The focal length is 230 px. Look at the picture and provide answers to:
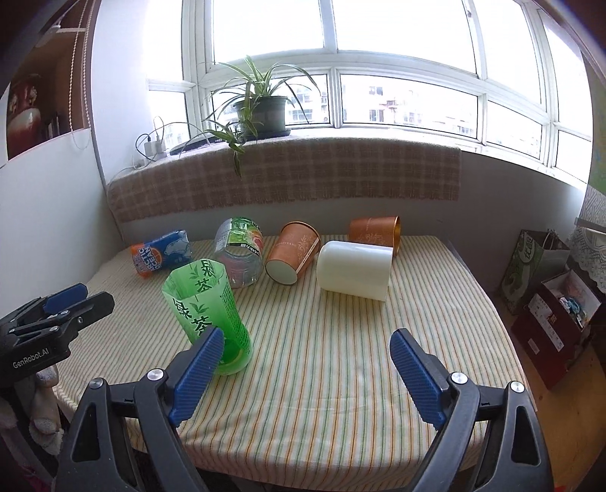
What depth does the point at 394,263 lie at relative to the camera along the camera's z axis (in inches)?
15.29

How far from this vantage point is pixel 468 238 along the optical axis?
0.515 meters

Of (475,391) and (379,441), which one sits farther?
(379,441)

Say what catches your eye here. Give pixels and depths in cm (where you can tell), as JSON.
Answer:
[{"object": "white cup", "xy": [353, 270], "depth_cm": 29.3}, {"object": "potted plant", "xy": [260, 114], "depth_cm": 49.9}, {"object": "blue-orange can cup", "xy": [161, 253], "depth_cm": 39.3}, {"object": "clear cut bottle", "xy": [240, 251]}, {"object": "plaid-covered sill", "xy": [285, 178], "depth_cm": 47.0}]

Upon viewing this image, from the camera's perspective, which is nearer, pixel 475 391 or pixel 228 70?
pixel 475 391

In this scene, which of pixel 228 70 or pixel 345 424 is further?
pixel 228 70

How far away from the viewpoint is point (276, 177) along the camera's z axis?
47.0 cm

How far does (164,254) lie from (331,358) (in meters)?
0.360

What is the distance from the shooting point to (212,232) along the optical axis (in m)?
0.555

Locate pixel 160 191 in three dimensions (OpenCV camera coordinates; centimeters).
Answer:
(-36.8, -18.1, 49.3)

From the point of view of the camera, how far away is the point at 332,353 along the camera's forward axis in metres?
0.253

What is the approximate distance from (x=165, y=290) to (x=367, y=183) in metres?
0.433

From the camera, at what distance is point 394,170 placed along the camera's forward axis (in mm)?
444

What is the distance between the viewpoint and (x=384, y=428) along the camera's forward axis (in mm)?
170

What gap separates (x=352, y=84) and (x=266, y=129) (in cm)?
81.1

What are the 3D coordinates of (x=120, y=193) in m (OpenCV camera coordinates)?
(-0.528, -0.199, 0.492)

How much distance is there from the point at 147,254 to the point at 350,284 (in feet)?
1.234

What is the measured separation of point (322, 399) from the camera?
0.674ft
